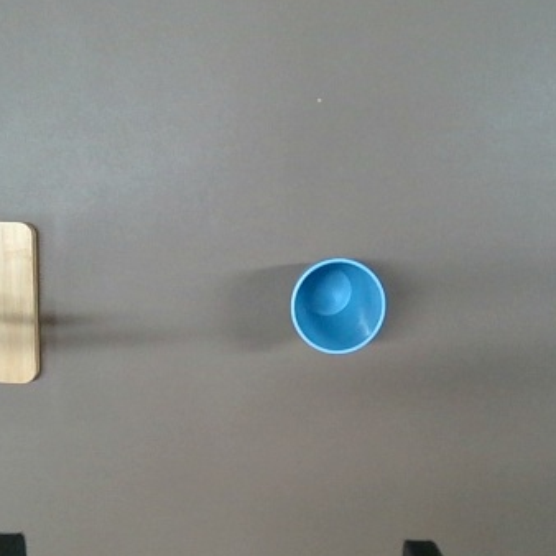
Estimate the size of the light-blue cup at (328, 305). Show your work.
True size ≈ 8.9 cm
Endpoints: (291, 305), (385, 305)
Apparent size = 385 − 291 = 94 px
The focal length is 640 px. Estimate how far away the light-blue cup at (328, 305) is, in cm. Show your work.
Distance = focal length × true size / apparent size = 640 × 8.9 / 94 = 60.6 cm
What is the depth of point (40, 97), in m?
0.599
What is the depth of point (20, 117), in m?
0.603
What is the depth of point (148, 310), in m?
0.637
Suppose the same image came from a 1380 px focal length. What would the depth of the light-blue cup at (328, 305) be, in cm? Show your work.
Distance = focal length × true size / apparent size = 1380 × 8.9 / 94 = 130.7 cm
